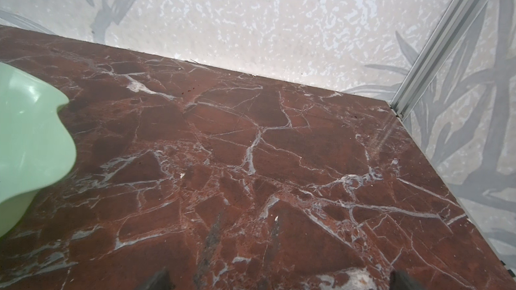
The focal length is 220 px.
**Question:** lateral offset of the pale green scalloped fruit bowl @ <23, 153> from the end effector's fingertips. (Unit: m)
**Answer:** 0.195m to the left.

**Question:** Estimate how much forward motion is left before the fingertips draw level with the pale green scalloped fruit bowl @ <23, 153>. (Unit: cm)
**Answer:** About 9.4cm.

